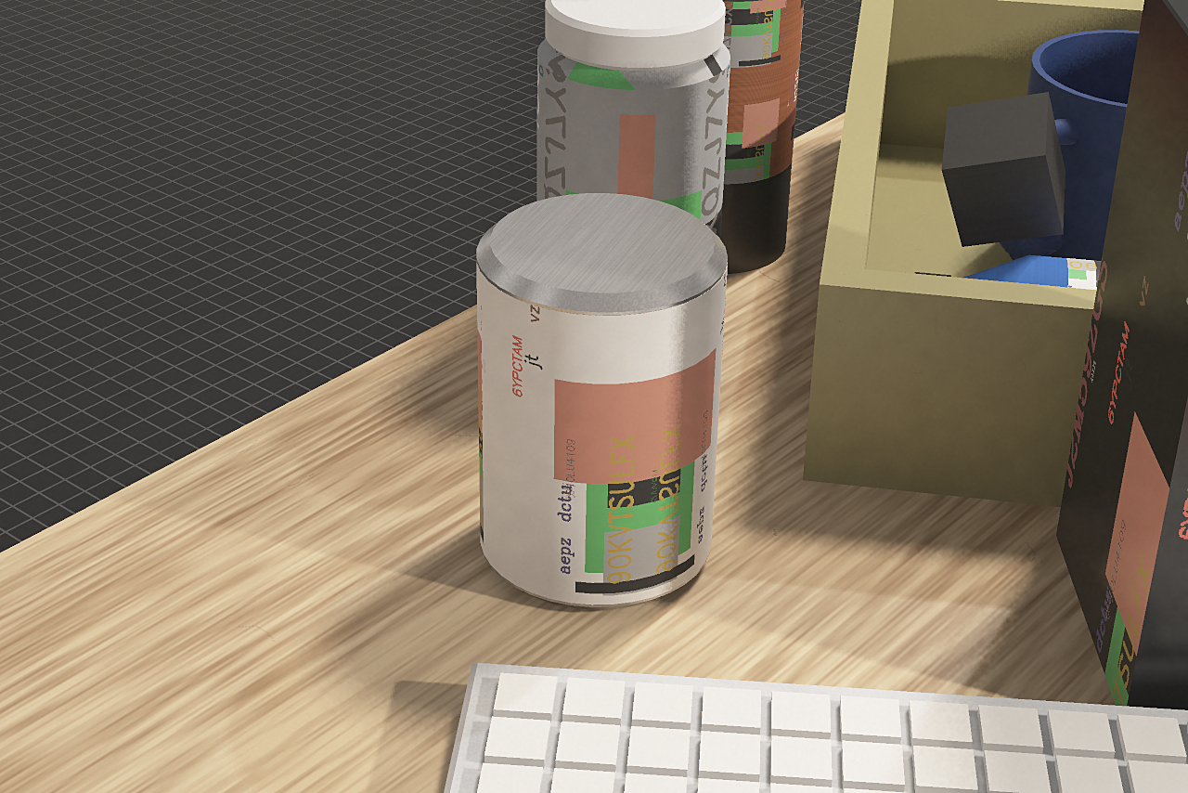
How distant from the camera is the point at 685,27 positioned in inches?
26.71

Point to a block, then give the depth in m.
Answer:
(1004,170), 0.705 m

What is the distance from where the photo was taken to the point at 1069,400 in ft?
2.124

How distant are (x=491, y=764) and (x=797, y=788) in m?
0.081

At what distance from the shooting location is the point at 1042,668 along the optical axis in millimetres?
594

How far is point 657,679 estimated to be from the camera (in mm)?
564

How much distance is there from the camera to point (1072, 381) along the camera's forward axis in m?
0.644

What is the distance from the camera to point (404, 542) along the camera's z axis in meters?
0.644

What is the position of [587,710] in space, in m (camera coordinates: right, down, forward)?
(-0.002, 0.086, 0.547)

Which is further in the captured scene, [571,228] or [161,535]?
[161,535]

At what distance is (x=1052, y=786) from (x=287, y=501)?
269 millimetres

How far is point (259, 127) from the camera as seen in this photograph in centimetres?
244.2

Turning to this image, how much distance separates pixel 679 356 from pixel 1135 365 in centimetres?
12.8

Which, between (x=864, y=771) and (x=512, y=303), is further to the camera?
(x=512, y=303)

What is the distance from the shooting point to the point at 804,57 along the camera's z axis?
2.678 m

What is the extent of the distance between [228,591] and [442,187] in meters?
1.712

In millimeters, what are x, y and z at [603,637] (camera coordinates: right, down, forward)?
(3, 73, 603)

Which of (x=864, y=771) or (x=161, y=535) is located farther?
(x=161, y=535)
